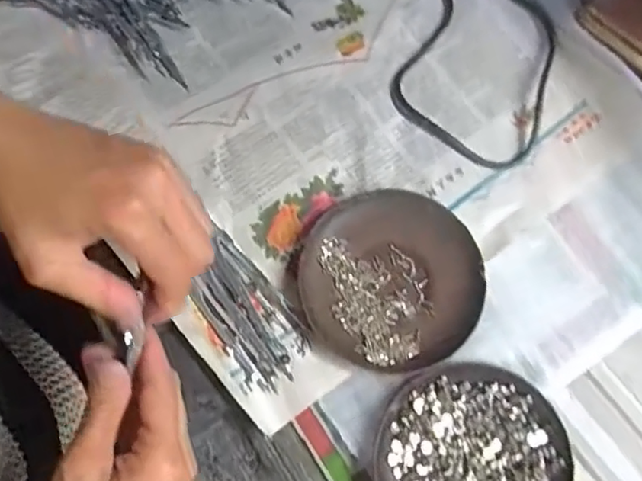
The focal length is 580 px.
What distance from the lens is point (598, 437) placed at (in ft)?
1.239

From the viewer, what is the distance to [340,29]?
0.433 m

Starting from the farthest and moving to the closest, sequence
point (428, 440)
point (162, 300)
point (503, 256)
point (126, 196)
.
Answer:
point (503, 256) → point (428, 440) → point (162, 300) → point (126, 196)

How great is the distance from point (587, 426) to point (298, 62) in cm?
31.4

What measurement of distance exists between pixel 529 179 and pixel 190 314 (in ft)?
0.816

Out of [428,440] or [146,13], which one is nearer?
[428,440]

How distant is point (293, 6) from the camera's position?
0.434m

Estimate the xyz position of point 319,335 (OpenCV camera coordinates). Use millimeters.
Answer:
(-1, 61, 378)

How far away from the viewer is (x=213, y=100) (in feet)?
1.359

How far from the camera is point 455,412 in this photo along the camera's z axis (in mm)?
363

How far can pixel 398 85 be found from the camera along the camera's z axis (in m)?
0.423

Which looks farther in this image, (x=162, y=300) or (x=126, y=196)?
(x=162, y=300)

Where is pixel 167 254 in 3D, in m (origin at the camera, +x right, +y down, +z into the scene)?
(-0.072, 0.007, 0.270)

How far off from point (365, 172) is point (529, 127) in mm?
123

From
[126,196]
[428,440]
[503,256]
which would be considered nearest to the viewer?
[126,196]

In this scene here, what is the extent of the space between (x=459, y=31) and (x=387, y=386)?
0.867 feet

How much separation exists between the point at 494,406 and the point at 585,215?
0.478ft

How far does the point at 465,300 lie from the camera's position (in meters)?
0.382

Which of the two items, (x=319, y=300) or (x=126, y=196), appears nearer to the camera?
(x=126, y=196)

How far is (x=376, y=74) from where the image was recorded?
424 millimetres

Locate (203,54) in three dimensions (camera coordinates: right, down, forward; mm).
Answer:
(-86, -136, 424)

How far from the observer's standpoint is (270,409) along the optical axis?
14.65 inches

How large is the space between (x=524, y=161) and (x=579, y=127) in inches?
1.83
